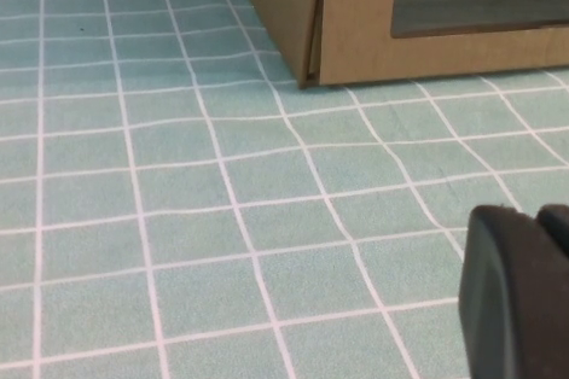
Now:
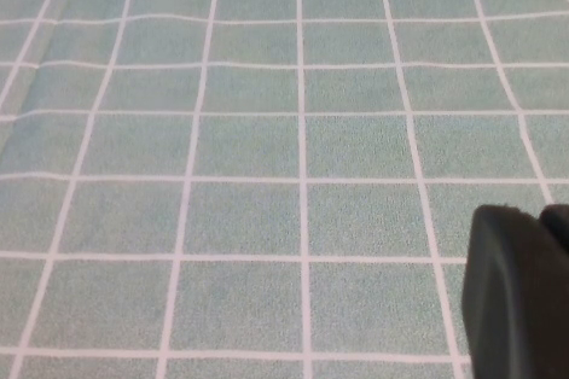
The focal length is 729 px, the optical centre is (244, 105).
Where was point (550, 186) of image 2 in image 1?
[282, 329]
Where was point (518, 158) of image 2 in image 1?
[254, 302]
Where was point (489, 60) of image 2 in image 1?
[227, 202]
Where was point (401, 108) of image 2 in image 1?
[142, 263]
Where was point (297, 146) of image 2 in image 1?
[32, 321]
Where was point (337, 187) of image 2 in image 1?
[74, 364]
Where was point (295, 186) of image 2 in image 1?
[28, 370]
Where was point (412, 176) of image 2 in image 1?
[152, 339]
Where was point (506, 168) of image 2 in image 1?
[243, 315]
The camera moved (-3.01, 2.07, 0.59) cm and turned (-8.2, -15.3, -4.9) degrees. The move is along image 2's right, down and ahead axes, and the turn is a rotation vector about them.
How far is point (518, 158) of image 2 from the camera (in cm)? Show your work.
Same point in image 1: (254, 302)
Lens distortion: small
Corrected for the turn = (254, 302) rotated by (8.2, 15.3, 4.9) degrees = (438, 207)
Parallax in x = 438 - 518 = -80 px
Pixels from centre = 438 - 244 = 194 px
Depth = (focal length * move right - pixels from centre * move ahead) / parallax = (729 * (-3.01) - 194 * 0.59) / (-80) = (-2194.29 - 114.46) / (-80) = -2308.75 / (-80) = 28.9 cm
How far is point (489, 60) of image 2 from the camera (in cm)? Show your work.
Same point in image 1: (227, 202)
Lens distortion: small
Corrected for the turn = (227, 202) rotated by (8.2, 15.3, 4.9) degrees = (421, 105)
Parallax in x = 421 - 489 = -68 px
Pixels from centre = 421 - 244 = 177 px
Depth = (focal length * move right - pixels from centre * move ahead) / parallax = (729 * (-3.01) - 177 * 0.59) / (-68) = (-2194.29 - 104.43) / (-68) = -2298.72 / (-68) = 33.8 cm
